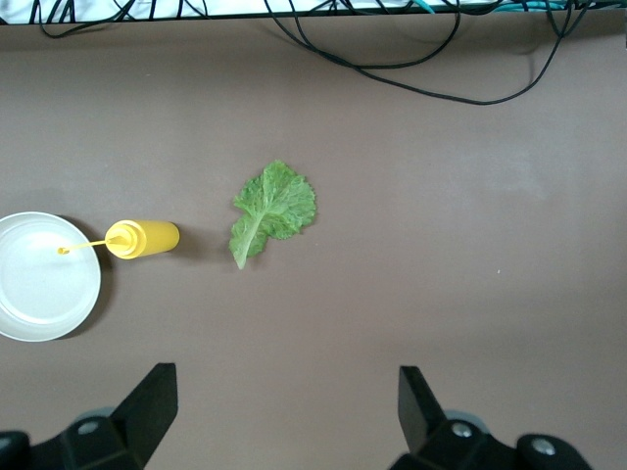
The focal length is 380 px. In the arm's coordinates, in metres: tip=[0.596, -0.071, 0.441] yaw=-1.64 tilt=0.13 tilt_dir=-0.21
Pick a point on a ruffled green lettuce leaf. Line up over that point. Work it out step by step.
Ruffled green lettuce leaf: at (273, 211)
Going straight down, the gripper lands at: (302, 277)
Offset right in the picture ≈ -0.041 m
Offset up in the picture ≈ 0.105 m
Picture right, in the arm's axes = (cos(yaw), sin(yaw)) = (cos(-1.64), sin(-1.64)) = (-0.069, -0.998)
Picture up, in the arm's axes = (-sin(yaw), cos(yaw)) = (0.998, -0.069)
Move = offset right * picture right + offset up * picture up = -0.041 * (-0.069, -0.998) + 0.105 * (0.998, -0.069) = (0.108, 0.034) m
New position = tip + move = (0.596, -0.071) + (0.108, 0.034) = (0.704, -0.037) m
Distance to move = sqrt(0.108^2 + 0.034^2) = 0.113 m
Lined up before moving (within 0.02 m)? 0.113 >= 0.02, so no
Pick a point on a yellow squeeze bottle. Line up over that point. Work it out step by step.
Yellow squeeze bottle: at (143, 239)
Going straight down, the gripper lands at: (302, 277)
Offset right in the picture ≈ -0.193 m
Offset up in the picture ≈ 0.064 m
Picture right, in the arm's axes = (cos(yaw), sin(yaw)) = (cos(-1.64), sin(-1.64)) = (-0.069, -0.998)
Picture up, in the arm's axes = (-sin(yaw), cos(yaw)) = (0.998, -0.069)
Move = offset right * picture right + offset up * picture up = -0.193 * (-0.069, -0.998) + 0.064 * (0.998, -0.069) = (0.077, 0.188) m
New position = tip + move = (0.596, -0.071) + (0.077, 0.188) = (0.673, 0.117) m
Distance to move = sqrt(0.077^2 + 0.188^2) = 0.203 m
Lined up before moving (within 0.02 m)? 0.203 >= 0.02, so no
